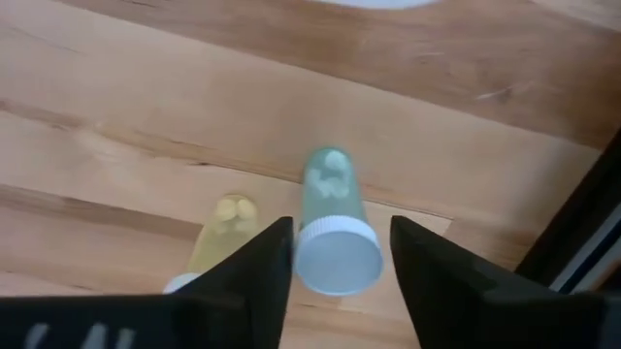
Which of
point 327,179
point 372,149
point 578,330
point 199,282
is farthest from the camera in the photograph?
point 372,149

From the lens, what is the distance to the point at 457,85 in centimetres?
12.7

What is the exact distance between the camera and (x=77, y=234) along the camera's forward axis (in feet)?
0.54

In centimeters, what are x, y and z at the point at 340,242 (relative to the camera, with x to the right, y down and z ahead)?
(0.6, 1.9, 8.8)

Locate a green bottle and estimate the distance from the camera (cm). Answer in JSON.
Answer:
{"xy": [333, 233], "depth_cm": 8.7}

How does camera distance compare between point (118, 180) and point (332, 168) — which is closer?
point (332, 168)

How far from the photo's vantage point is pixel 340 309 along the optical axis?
191mm

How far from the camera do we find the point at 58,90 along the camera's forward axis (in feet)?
0.42

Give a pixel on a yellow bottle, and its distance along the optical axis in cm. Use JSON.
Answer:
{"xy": [218, 233], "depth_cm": 13.8}

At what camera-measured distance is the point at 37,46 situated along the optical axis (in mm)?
120

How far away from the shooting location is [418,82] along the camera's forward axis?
0.415 ft

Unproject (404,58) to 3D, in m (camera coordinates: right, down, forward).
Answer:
(0.034, -0.045, 0.122)

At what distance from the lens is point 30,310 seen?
35 mm

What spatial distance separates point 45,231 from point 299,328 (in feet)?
0.50

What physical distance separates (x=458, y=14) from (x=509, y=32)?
2.2 centimetres

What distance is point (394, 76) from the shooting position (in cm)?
12.5

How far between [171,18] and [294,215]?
0.324 feet

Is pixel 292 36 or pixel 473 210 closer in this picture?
pixel 292 36

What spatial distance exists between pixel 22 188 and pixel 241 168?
108 millimetres
